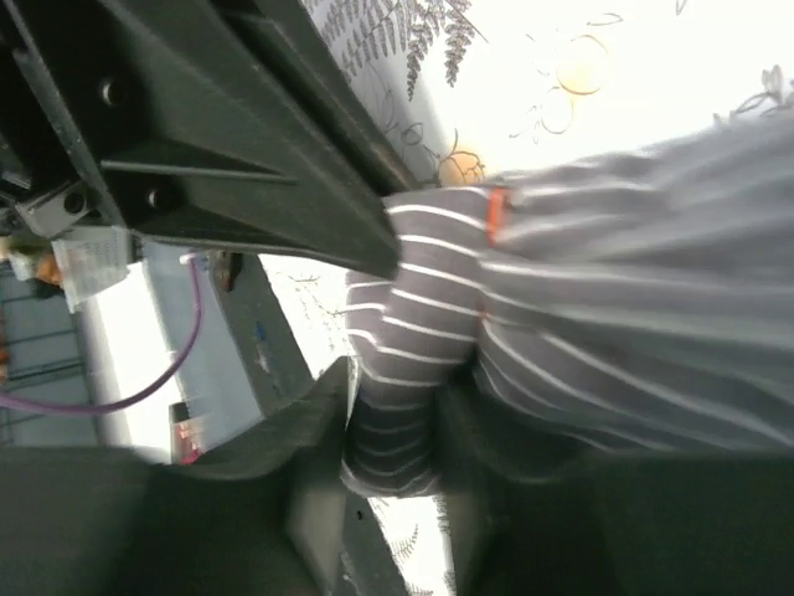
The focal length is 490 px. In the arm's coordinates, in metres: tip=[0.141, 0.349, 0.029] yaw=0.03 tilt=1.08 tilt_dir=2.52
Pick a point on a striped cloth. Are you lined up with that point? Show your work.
Striped cloth: at (633, 284)
Where the gripper would land if lowered straight down: (439, 353)
Offset right in the picture ≈ 0.068 m
Offset up in the picture ≈ 0.040 m
Picture right, in the arm's axes = (cos(yaw), sin(yaw)) = (cos(0.03), sin(0.03)) = (1.000, 0.030)
Picture up, in the arm's axes = (-sin(yaw), cos(yaw)) = (-0.030, 1.000)
Move = offset right · picture right + offset up · picture up = 0.068 · (1.000, 0.030) + 0.040 · (-0.030, 1.000) = (0.067, 0.042) m
Goal = tip + move = (0.141, 0.349) + (0.067, 0.042) = (0.208, 0.391) m
Distance to move = √(0.067² + 0.042²) = 0.079 m
Lined up (within 0.02 m)? 0.079 ≥ 0.02, so no
